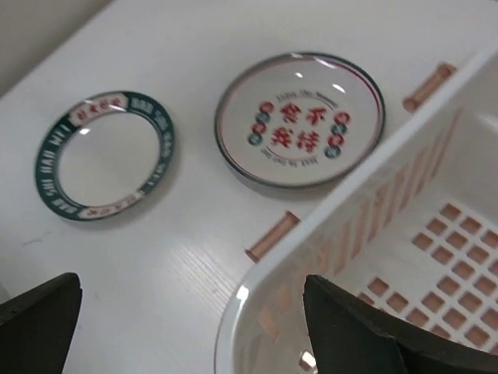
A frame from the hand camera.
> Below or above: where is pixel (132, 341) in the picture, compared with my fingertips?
Below.
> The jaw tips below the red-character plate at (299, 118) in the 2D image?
Yes.
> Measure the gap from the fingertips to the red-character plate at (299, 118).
39.4cm.
